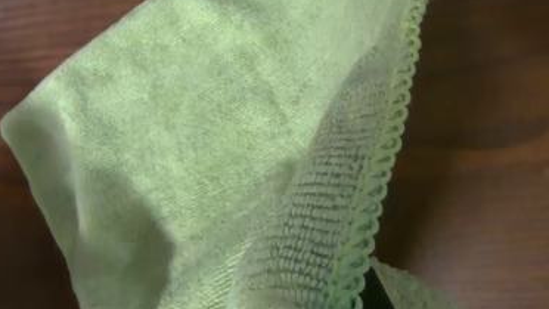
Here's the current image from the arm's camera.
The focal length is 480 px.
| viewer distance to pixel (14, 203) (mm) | 300 |
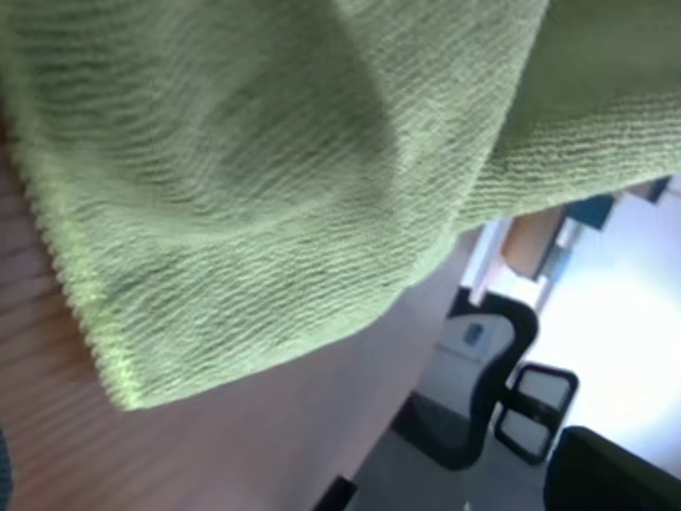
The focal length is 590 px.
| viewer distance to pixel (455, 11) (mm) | 120 |
